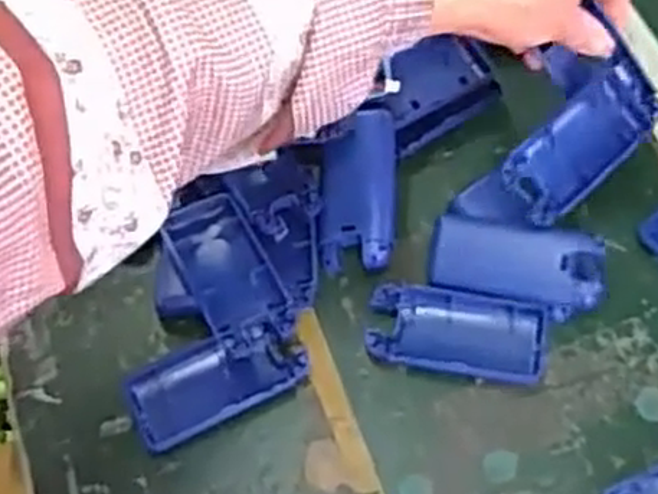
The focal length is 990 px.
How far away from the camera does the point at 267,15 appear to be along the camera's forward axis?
419 mm

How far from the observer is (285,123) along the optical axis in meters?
0.460

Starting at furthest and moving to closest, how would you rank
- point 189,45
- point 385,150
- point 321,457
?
point 385,150
point 321,457
point 189,45

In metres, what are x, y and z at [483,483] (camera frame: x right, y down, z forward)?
(0.077, 0.118, 0.500)

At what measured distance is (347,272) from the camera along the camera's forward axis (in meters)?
0.558

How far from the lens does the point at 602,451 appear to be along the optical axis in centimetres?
50.6

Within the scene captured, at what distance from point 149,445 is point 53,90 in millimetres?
225

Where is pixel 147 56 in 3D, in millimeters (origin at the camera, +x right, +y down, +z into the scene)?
(-72, -76, 394)

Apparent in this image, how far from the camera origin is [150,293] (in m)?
0.564

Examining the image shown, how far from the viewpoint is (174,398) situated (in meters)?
0.525

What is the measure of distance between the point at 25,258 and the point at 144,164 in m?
0.078

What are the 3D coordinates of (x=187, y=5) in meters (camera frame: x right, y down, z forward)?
(-0.057, -0.098, 0.397)

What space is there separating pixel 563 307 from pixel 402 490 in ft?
0.424

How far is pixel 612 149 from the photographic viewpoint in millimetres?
548

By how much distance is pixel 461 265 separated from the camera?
545 mm

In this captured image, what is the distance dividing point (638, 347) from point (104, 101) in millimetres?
317

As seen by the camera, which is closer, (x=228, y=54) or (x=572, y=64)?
(x=228, y=54)

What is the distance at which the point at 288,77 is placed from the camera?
442 millimetres

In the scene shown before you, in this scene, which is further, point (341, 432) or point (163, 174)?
point (341, 432)

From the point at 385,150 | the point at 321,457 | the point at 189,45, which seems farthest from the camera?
the point at 385,150

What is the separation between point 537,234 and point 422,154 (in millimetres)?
94

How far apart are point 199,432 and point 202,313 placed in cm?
6.6

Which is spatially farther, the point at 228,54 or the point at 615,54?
the point at 615,54
